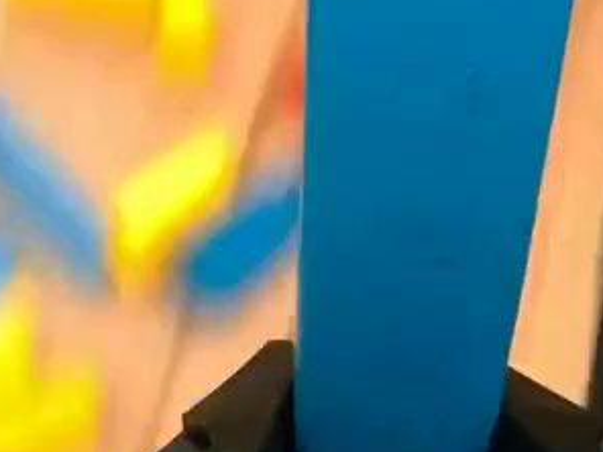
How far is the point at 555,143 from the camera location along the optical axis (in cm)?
41.5

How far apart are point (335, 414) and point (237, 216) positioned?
217 mm

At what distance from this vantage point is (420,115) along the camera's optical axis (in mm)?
69

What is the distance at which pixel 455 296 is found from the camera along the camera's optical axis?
0.076 meters

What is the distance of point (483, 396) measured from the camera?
0.079 m

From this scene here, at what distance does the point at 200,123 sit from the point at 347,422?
25.6 centimetres

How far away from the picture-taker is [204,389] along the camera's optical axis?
11.39 inches

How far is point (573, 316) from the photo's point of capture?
0.389m

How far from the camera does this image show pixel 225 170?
289 mm

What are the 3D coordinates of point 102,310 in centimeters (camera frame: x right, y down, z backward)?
(-8.4, 3.6, -28.0)

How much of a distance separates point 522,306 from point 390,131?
0.331 metres

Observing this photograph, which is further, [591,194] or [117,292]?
[591,194]

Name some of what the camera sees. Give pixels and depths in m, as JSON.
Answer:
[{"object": "blue block", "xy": [422, 241], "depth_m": 0.074}]

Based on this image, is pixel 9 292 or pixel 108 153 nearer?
pixel 9 292

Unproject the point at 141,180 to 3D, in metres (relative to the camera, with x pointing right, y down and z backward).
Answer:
(-0.066, -0.019, -0.277)

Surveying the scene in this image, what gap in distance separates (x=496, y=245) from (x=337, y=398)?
0.026m

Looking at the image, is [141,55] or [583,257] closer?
[141,55]

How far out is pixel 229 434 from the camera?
0.236ft
